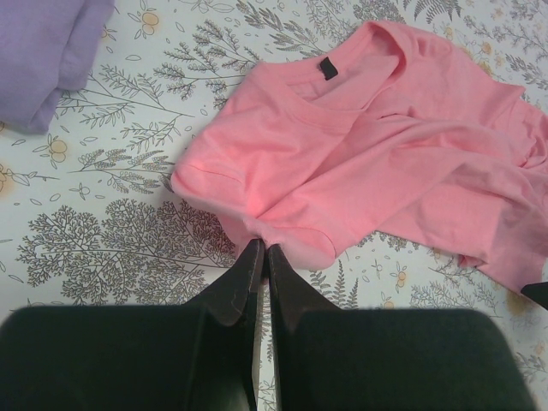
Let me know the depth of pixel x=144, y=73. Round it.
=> I'd estimate 11 inches.
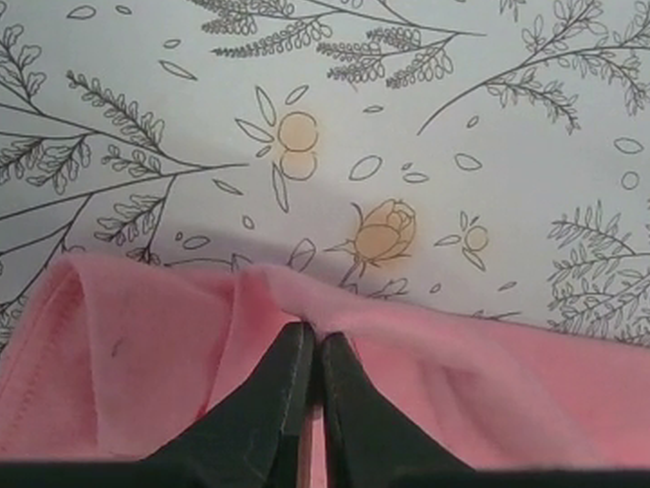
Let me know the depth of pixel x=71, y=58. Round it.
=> I'd estimate 6 inches.
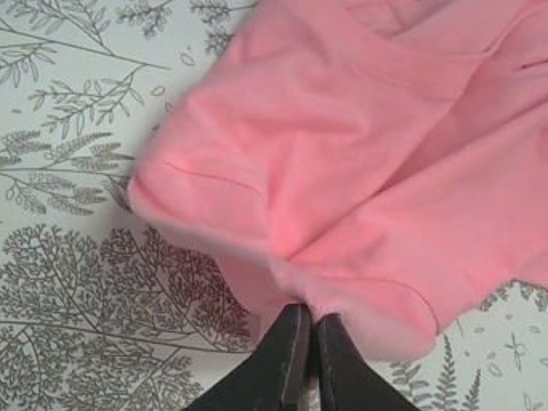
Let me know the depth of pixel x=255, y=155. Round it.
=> I'd estimate 11 inches.
